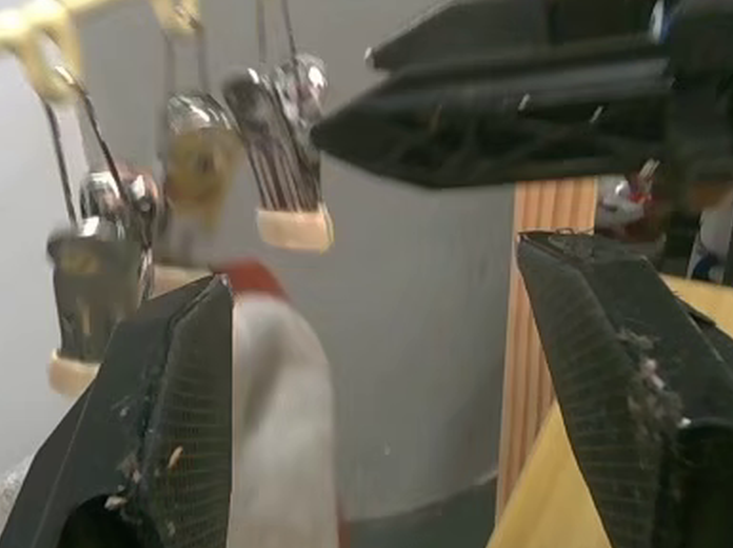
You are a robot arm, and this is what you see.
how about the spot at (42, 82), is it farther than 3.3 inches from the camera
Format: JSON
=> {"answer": true}
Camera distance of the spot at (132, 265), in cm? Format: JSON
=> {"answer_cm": 15.2}
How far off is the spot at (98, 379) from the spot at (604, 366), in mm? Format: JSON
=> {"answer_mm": 51}
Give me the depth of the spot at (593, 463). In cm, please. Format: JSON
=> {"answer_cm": 8.3}
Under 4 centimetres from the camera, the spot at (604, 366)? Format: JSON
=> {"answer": false}
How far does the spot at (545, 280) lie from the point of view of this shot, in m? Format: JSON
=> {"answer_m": 0.096}
